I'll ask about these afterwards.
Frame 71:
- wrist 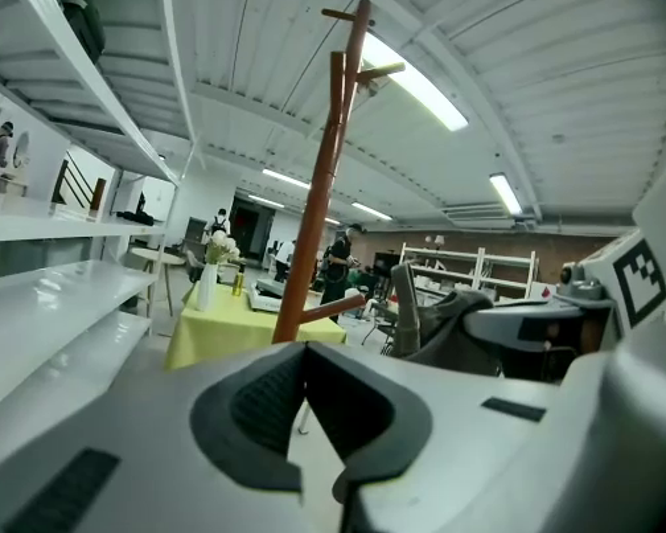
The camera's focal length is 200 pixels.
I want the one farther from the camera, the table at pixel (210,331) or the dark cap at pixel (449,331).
The table.
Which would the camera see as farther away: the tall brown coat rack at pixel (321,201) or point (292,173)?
Point (292,173).
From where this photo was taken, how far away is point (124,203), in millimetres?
Around 1033 mm.
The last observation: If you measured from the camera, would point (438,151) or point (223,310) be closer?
Point (223,310).
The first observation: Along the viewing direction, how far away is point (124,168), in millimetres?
Around 909 mm.
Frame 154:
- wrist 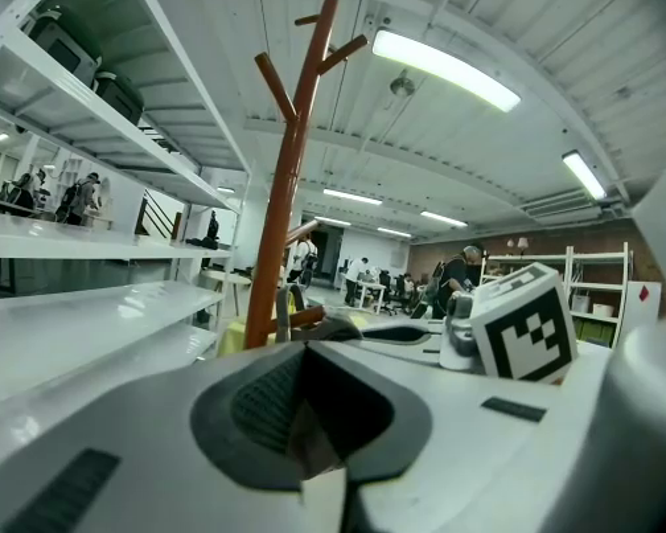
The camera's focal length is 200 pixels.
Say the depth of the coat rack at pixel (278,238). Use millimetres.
Around 232 mm.
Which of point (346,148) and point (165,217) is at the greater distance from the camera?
Point (165,217).
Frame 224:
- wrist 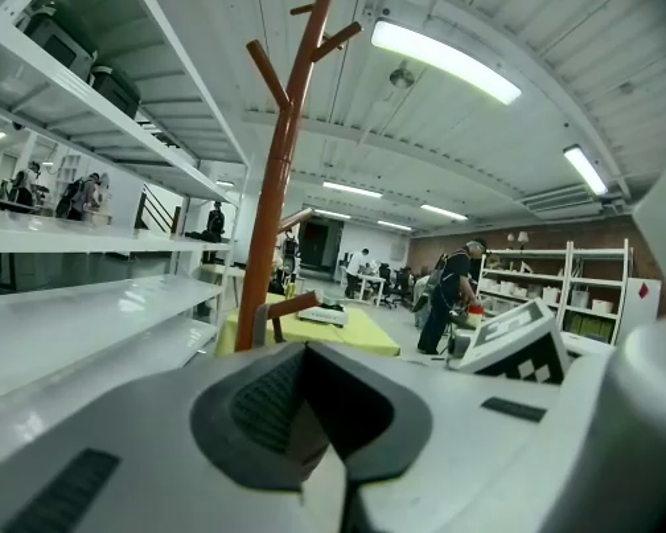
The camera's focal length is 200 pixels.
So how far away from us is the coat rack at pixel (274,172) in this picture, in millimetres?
Around 219 mm.
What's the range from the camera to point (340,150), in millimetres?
Around 2755 mm.
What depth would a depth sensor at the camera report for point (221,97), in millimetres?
Around 1441 mm.
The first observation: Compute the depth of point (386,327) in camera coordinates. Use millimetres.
Around 2714 mm.
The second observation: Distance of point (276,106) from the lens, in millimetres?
Around 1830 mm.
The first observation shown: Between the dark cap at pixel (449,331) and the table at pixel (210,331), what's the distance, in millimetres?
Around 794 mm.
